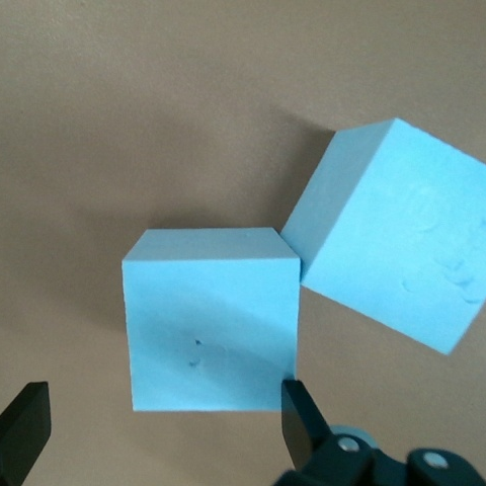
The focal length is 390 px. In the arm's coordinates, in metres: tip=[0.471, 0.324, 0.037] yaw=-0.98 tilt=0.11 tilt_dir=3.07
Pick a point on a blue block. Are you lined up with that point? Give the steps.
Blue block: pixel (212, 315)
Going straight down, the gripper lands at: (165, 387)
Offset right in the picture ~ 0.020 m
Offset up in the picture ~ 0.038 m
Picture right, in the arm's axes = (cos(yaw), sin(yaw)) = (cos(-0.98), sin(-0.98)) = (0.557, -0.830)
Picture up, in the arm's axes = (-sin(yaw), cos(yaw)) = (0.830, 0.557)
Move = offset right * picture right + offset up * picture up = 0.020 * (0.557, -0.830) + 0.038 * (0.830, 0.557) = (0.043, 0.005) m
New position = tip + move = (0.471, 0.324) + (0.043, 0.005) = (0.514, 0.329) m
Length of the move = sqrt(0.043**2 + 0.005**2) = 0.043 m
Lined up (within 0.02 m)? 0.043 >= 0.02, so no
